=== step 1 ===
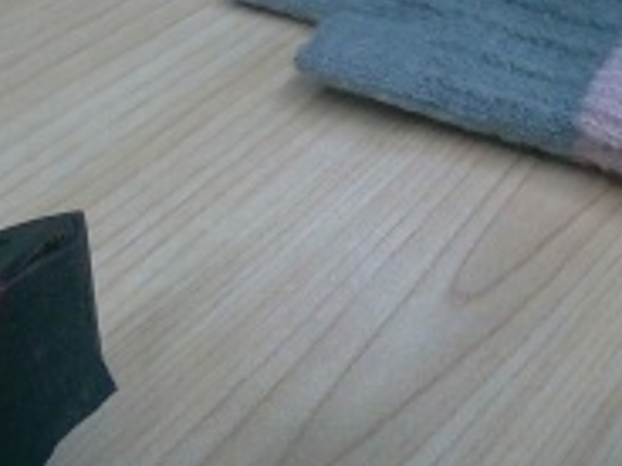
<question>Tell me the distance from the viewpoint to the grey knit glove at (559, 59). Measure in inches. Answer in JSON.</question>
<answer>{"estimate_in": 6.2}</answer>
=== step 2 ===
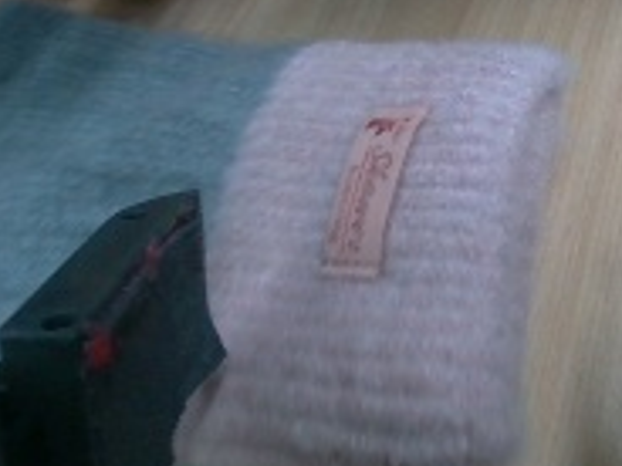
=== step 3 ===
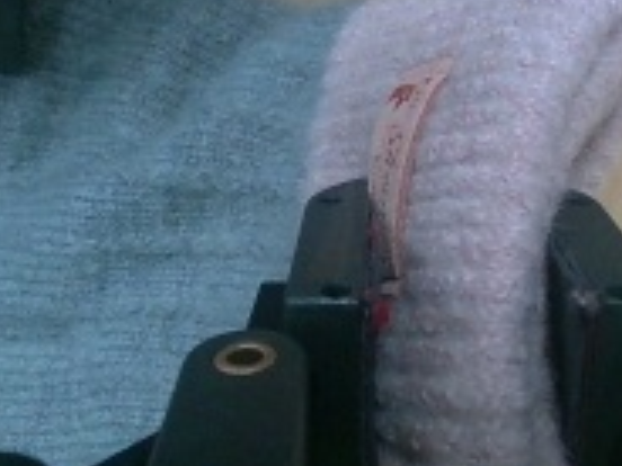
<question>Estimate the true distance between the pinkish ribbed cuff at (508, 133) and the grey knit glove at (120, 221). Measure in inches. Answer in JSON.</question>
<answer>{"estimate_in": 3.3}</answer>
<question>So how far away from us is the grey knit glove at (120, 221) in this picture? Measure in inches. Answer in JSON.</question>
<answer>{"estimate_in": 5.8}</answer>
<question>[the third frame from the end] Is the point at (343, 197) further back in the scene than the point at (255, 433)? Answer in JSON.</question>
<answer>{"estimate": true}</answer>
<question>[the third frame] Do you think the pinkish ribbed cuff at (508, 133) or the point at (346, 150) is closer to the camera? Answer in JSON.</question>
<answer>{"estimate": "pinkish ribbed cuff at (508, 133)"}</answer>
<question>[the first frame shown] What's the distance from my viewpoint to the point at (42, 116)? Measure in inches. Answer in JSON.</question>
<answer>{"estimate_in": 7.0}</answer>
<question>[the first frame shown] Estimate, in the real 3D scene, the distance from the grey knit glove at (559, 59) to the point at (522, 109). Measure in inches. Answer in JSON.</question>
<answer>{"estimate_in": 0.7}</answer>
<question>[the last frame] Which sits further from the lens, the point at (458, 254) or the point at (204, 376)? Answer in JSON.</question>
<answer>{"estimate": "point at (458, 254)"}</answer>
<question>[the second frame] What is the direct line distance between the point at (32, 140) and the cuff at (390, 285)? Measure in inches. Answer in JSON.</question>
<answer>{"estimate_in": 4.1}</answer>
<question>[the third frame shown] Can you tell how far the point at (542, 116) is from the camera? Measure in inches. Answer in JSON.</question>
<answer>{"estimate_in": 3.7}</answer>
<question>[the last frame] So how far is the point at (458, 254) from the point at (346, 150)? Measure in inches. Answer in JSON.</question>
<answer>{"estimate_in": 1.4}</answer>
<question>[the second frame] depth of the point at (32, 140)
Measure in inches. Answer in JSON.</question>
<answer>{"estimate_in": 7.1}</answer>
